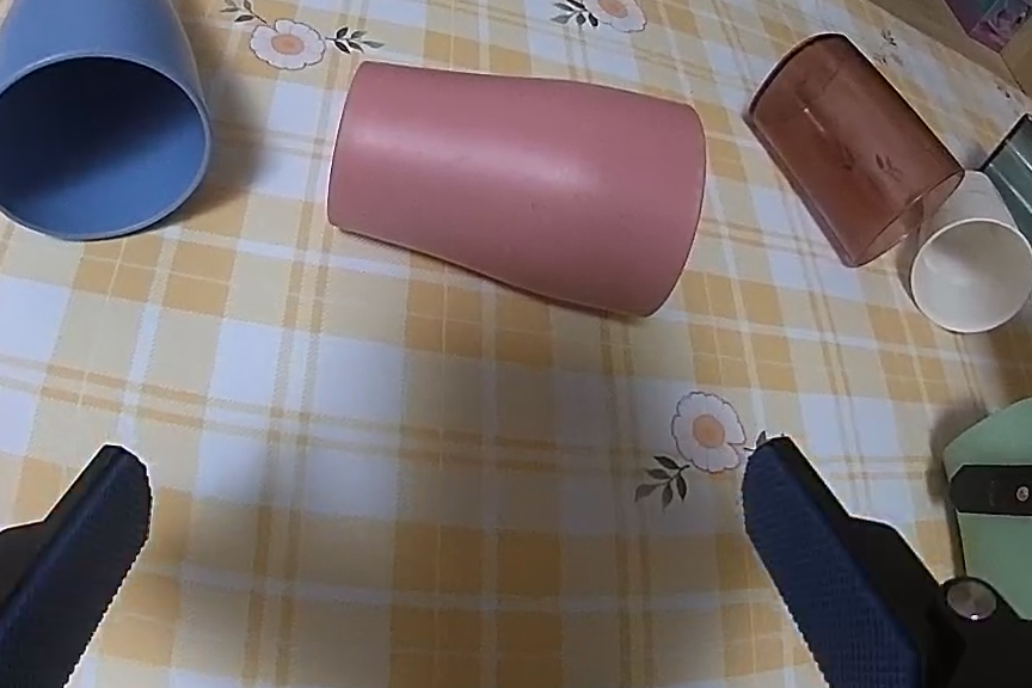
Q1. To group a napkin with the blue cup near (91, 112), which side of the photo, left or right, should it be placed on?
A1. left

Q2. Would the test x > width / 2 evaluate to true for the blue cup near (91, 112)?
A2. no

